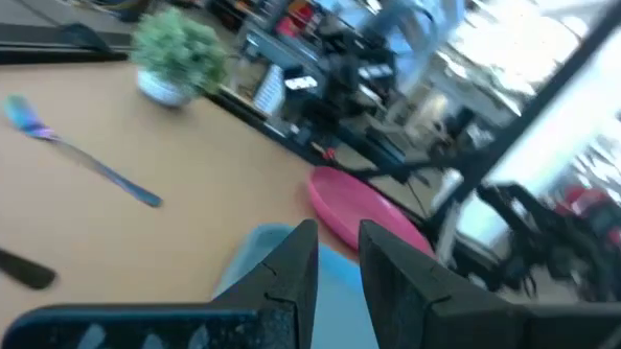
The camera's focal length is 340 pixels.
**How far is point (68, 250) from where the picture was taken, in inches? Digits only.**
9.7

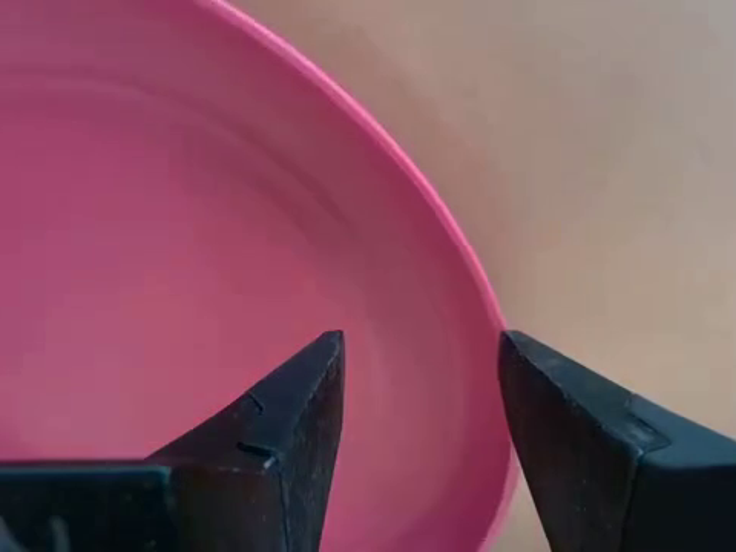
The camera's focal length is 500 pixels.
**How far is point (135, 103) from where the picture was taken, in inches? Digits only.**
5.1

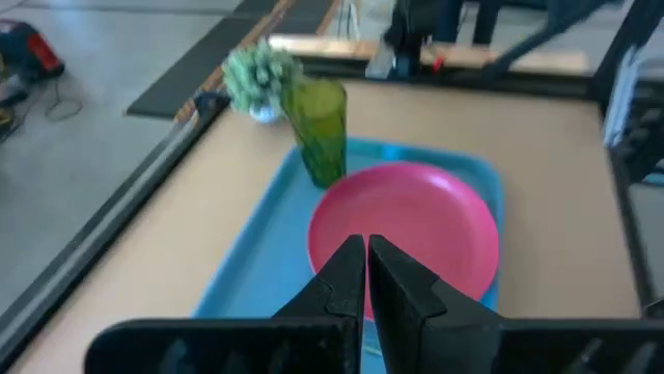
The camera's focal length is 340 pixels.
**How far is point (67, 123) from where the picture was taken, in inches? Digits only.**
100.6

